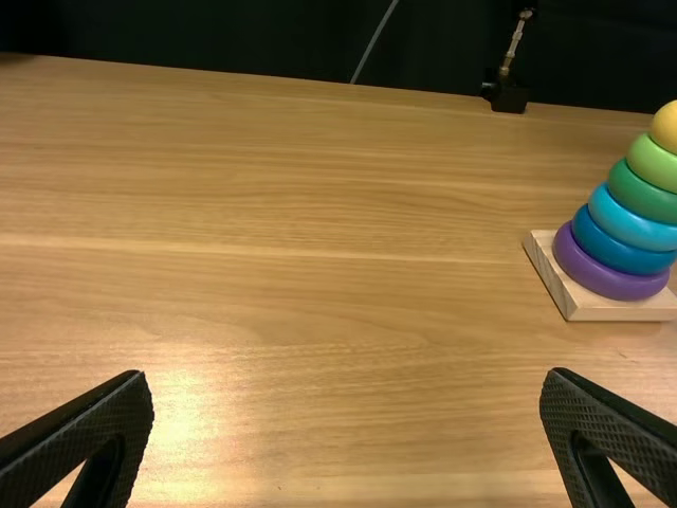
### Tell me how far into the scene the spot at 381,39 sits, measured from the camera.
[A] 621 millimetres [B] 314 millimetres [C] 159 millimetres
A

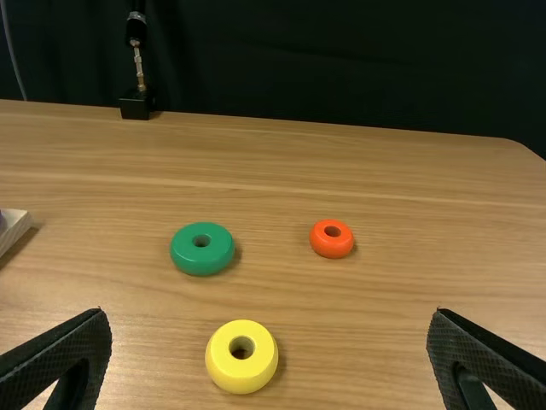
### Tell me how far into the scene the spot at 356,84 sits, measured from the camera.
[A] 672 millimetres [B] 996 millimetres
A

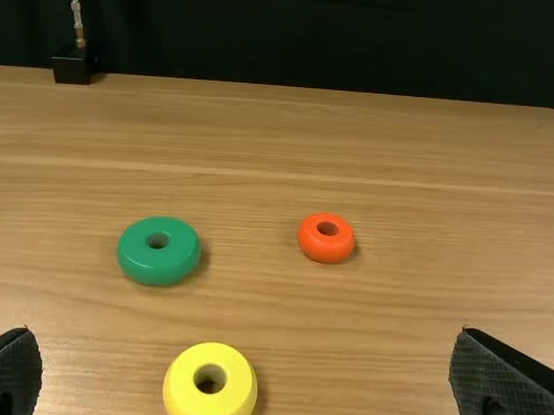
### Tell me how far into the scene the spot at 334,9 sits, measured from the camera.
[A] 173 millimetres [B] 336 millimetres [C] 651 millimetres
C

